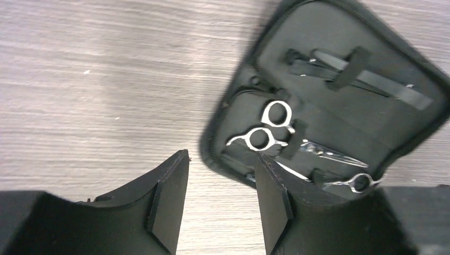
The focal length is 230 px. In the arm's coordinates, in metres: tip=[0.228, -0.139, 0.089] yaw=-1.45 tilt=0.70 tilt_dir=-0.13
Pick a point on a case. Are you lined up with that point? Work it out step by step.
Case: pixel (328, 63)
Where the gripper would land if it went straight down: (204, 131)
Error right in the picture ≈ 0.107 m
Error up in the picture ≈ 0.064 m
Picture right, in the arm's axes = (cos(yaw), sin(yaw)) = (cos(-1.45), sin(-1.45)) = (0.121, -0.993)
Picture up, in the arm's axes = (-sin(yaw), cos(yaw)) = (0.993, 0.121)
Move = error right × picture right + error up × picture up = 0.107 × (0.121, -0.993) + 0.064 × (0.993, 0.121) = (0.076, -0.099) m
New position = tip + move = (0.228, -0.139) + (0.076, -0.099) = (0.304, -0.238) m
Distance to move = √(0.076² + (-0.099)²) = 0.125 m
Lined up (within 0.02 m)? 0.125 ≥ 0.02, so no
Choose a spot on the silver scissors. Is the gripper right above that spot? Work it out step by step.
Silver scissors: pixel (351, 183)
Where the gripper would land if it went straight down: (204, 131)
Error right in the picture ≈ 0.167 m
Error up in the picture ≈ -0.067 m
Picture right, in the arm's axes = (cos(yaw), sin(yaw)) = (cos(-1.45), sin(-1.45)) = (0.121, -0.993)
Picture up, in the arm's axes = (-sin(yaw), cos(yaw)) = (0.993, 0.121)
Move = error right × picture right + error up × picture up = 0.167 × (0.121, -0.993) + (-0.067) × (0.993, 0.121) = (-0.046, -0.174) m
New position = tip + move = (0.228, -0.139) + (-0.046, -0.174) = (0.182, -0.313) m
Distance to move = √((-0.046)² + (-0.174)²) = 0.180 m
Lined up (within 0.02 m)? 0.180 ≥ 0.02, so no
